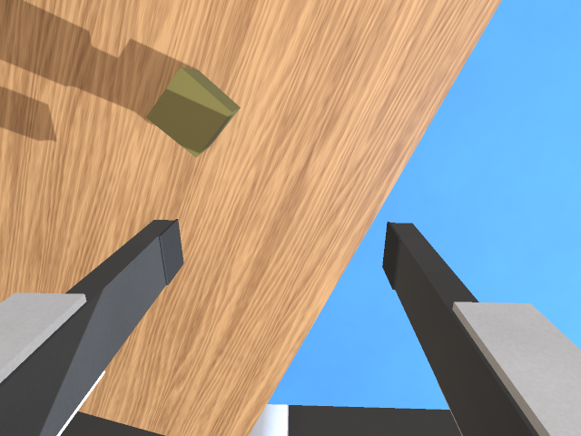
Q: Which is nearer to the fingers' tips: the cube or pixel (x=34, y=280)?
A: The cube.
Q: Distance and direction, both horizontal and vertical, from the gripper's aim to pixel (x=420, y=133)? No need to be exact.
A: Right 91 millimeters, then up 40 millimeters.
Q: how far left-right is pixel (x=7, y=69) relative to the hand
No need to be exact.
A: Left 185 millimeters.
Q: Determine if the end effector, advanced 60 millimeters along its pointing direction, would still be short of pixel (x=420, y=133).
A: Yep.
